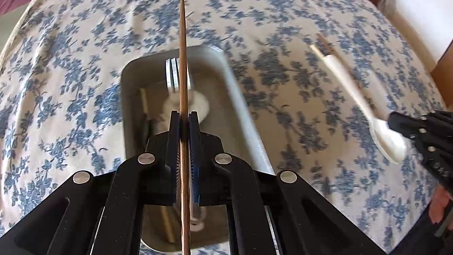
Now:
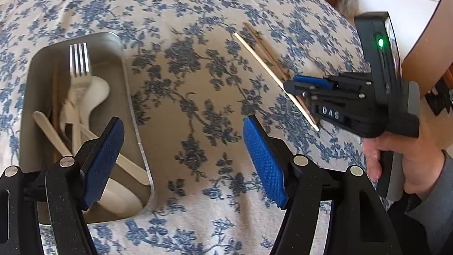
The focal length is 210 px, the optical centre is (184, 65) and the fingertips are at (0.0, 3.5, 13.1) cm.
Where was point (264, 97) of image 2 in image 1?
[342, 107]
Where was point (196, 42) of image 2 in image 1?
[280, 53]
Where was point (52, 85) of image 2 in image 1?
[142, 99]
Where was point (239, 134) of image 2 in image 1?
[326, 143]
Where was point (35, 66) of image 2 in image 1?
[125, 79]
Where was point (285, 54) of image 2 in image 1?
[353, 66]
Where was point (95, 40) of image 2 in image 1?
[191, 53]
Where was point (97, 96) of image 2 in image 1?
[201, 112]
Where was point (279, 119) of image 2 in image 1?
[354, 128]
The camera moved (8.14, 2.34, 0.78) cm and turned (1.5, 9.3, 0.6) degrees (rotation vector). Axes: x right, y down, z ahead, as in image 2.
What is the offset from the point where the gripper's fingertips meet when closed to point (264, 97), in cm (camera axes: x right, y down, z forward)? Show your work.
Same point in image 1: (342, 107)
Lens distortion: too large to triangulate
Estimated depth ≈ 25.4 cm
Right of the camera ≈ 10.3 cm
Down from the camera ≈ 4.0 cm
From the fingertips = (right, down, depth) - fingertips = (10.3, 4.0, 25.4) - (0.0, 3.5, 13.1) = (10.3, 0.5, 12.3) cm
Would closing now pinch that exact spot? no
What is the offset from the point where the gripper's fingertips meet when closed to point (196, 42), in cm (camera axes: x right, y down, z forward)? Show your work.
Same point in image 1: (280, 53)
Lens distortion: too large to triangulate
Estimated depth ≈ 31.7 cm
Right of the camera = (x - centre x) · depth / focal length = (196 - 184) · 31.7 / 210 = 1.8 cm
Down from the camera = (y - centre y) · depth / focal length = (42 - 65) · 31.7 / 210 = -3.5 cm
From the fingertips = (right, down, depth) - fingertips = (1.8, -3.5, 31.7) - (0.0, 3.5, 13.1) = (1.8, -7.0, 18.6) cm
Would closing now pinch that exact spot? no
